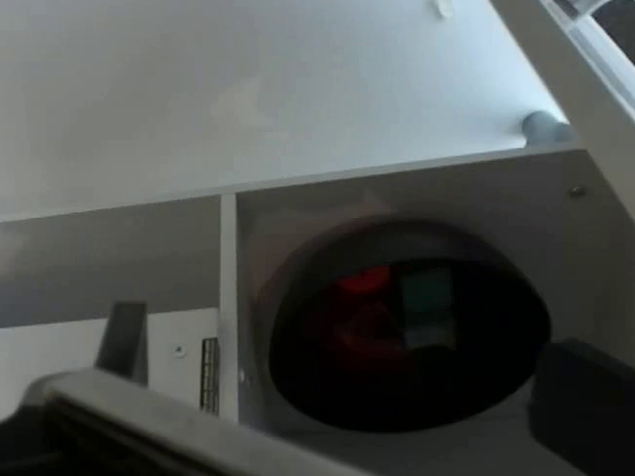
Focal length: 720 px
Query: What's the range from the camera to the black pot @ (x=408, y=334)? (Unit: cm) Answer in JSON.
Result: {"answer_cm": 47.9}
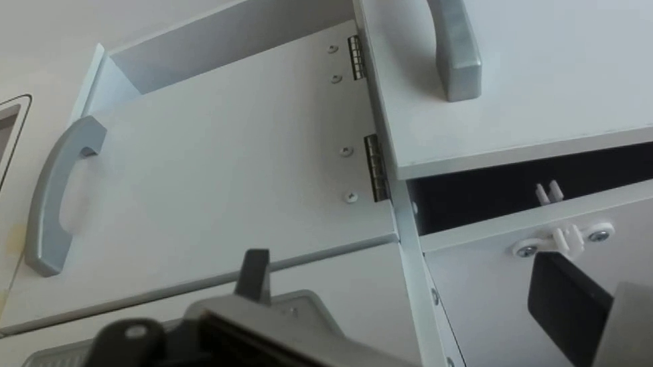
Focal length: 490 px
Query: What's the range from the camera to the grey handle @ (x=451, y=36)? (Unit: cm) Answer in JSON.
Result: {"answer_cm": 20.4}
